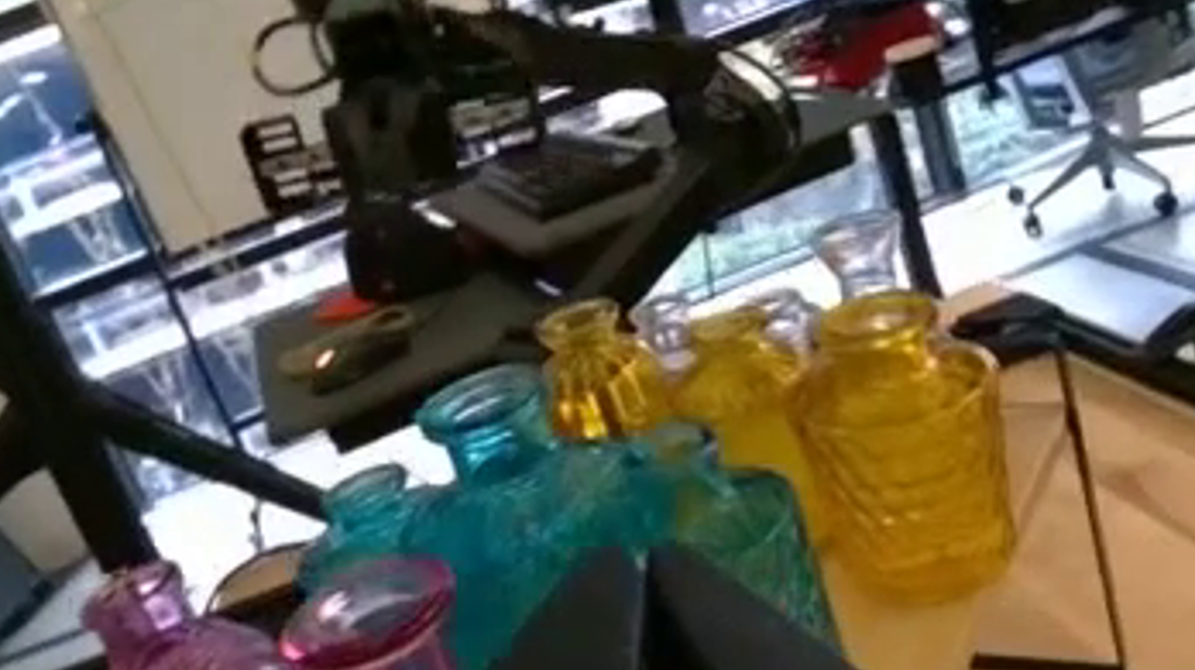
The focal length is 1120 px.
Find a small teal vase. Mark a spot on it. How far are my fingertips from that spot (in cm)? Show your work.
Where the fingertips would meet: pixel (641, 588), depth ≈ 10.9 cm
Small teal vase: pixel (736, 513), depth ≈ 32.8 cm
Forward = object depth - fingertip depth = 32.8 - 10.9 = 21.9 cm
Right of the fingertips ≈ 4.9 cm
Down from the fingertips ≈ 1.5 cm
Distance = √(forward² + right² + down²) = √(21.9² + 4.9² + 1.5²) = 22.5 cm
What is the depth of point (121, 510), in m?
0.821
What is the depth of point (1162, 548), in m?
0.607
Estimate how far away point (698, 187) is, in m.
1.246
